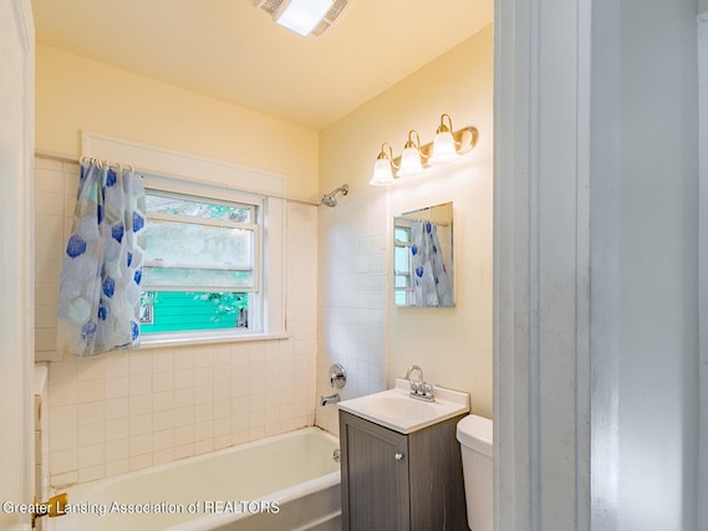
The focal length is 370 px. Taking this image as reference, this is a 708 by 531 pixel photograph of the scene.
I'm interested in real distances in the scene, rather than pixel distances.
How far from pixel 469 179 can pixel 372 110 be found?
3.03ft

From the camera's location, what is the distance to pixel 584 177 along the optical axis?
0.49m

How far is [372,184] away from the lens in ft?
7.22

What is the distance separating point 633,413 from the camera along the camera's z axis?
578mm

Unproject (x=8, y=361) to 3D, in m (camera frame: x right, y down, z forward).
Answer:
(-0.49, 0.14, 0.54)

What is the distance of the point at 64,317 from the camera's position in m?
1.81

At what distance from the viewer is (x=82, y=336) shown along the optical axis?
1831mm

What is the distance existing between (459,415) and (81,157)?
7.49 ft

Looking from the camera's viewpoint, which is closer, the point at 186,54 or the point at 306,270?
the point at 186,54

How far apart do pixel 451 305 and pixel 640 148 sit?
4.29 ft

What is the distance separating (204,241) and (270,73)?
1125 mm

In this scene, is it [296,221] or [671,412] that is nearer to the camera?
[671,412]

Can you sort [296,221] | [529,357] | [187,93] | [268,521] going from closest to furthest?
1. [529,357]
2. [268,521]
3. [187,93]
4. [296,221]

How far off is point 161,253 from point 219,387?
913mm

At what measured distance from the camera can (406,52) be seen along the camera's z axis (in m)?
1.92

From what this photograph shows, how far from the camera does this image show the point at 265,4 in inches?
60.2

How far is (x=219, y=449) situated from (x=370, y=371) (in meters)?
1.06

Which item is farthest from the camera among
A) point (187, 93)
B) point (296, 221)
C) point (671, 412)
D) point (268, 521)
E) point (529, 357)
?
point (296, 221)

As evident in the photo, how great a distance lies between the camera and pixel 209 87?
227cm

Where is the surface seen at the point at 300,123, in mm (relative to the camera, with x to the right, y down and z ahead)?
(-390, -1039, 2729)

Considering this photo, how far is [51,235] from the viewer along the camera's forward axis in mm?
1901

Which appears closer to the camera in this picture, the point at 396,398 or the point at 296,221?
the point at 396,398

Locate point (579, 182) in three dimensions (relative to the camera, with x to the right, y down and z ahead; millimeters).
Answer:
(300, -111, 487)
